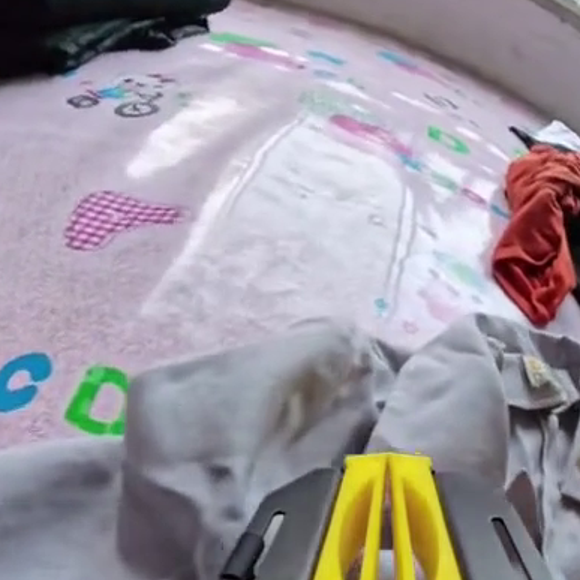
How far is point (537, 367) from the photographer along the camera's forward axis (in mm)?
305

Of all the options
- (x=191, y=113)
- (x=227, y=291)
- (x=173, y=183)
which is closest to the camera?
(x=227, y=291)

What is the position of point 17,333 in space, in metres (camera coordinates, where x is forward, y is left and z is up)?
(0.262, 0.182, -0.013)

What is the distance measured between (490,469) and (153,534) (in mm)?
173

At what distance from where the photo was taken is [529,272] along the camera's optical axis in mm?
473

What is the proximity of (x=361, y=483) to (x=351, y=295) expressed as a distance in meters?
0.26

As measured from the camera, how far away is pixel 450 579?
6.4 cm

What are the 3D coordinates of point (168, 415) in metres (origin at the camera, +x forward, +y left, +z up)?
(0.174, 0.053, -0.050)

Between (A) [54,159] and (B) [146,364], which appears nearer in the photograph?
(B) [146,364]

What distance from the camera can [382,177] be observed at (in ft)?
1.83

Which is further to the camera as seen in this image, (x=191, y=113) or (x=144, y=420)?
(x=191, y=113)

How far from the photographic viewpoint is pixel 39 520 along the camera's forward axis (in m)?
0.15

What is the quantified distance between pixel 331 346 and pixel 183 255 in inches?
7.09

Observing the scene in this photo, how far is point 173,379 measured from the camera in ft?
0.60

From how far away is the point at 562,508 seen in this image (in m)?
0.24

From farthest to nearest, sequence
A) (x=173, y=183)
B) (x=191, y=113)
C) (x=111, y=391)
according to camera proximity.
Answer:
(x=191, y=113) > (x=173, y=183) > (x=111, y=391)

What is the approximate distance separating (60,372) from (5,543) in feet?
0.38

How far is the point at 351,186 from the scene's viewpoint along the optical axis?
508mm

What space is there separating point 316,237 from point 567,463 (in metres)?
0.30

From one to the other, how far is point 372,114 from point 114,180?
491 millimetres

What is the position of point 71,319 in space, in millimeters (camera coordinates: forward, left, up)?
(274, 145, -10)

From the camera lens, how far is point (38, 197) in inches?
14.95

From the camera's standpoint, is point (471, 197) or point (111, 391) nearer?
point (111, 391)
